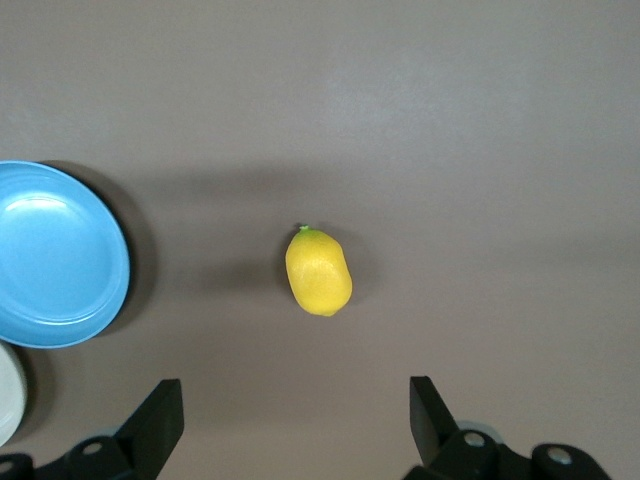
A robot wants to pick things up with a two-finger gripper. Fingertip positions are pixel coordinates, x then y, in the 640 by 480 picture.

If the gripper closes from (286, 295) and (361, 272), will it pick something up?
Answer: Yes

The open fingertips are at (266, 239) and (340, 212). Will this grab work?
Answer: No

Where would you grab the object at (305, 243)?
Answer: [[281, 282], [356, 257]]

